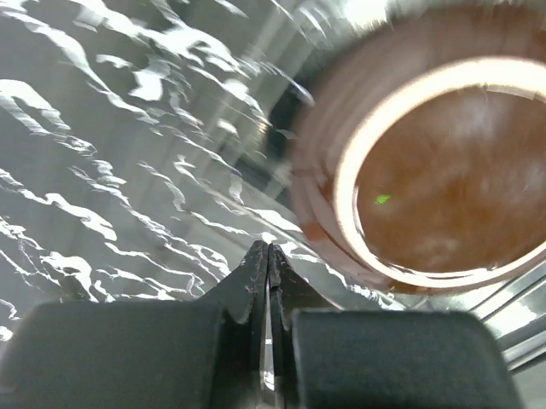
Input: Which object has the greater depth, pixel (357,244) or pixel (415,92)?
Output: Pixel (357,244).
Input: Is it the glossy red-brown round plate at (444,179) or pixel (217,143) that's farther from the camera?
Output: Pixel (217,143).
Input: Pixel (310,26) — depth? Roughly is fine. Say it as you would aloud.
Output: One hundred sixty-six millimetres.
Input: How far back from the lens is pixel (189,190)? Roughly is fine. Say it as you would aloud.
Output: Two hundred sixteen millimetres.
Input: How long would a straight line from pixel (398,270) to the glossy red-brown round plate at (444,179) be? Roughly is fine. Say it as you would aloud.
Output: Fifty-four millimetres.
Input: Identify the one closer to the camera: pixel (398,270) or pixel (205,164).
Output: Pixel (398,270).
